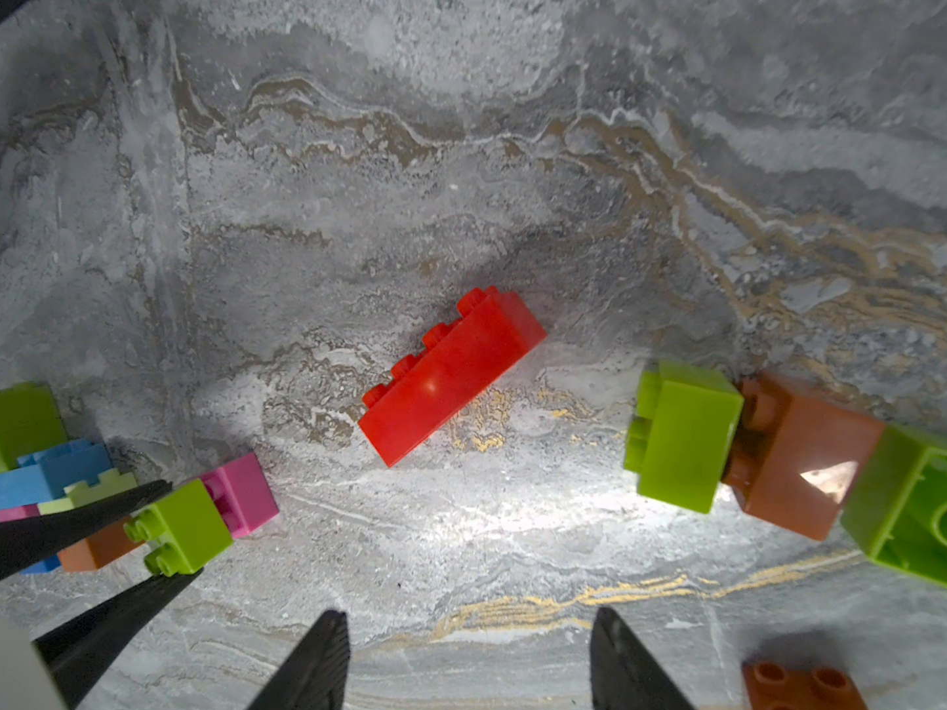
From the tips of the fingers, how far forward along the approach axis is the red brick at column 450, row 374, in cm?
~6.1cm.
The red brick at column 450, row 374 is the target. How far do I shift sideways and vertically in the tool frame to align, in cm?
Left by 0.8cm / up by 3.0cm.
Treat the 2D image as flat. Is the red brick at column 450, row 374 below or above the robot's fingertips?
Above.
